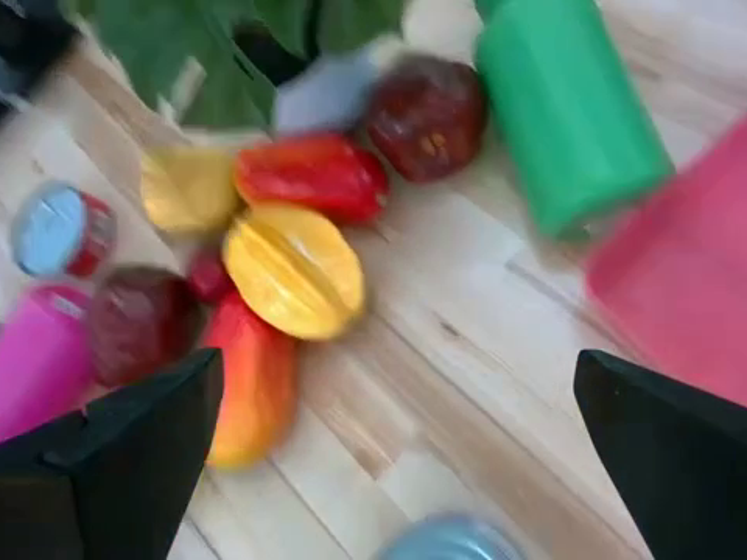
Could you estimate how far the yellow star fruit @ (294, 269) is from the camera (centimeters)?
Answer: ~30.7 cm
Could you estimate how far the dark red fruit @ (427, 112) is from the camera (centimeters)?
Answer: ~29.6 cm
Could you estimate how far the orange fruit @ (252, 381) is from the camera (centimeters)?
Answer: ~31.3 cm
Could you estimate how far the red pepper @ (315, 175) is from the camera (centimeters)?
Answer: ~32.8 cm
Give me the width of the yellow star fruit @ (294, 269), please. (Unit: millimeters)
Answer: ~102 mm
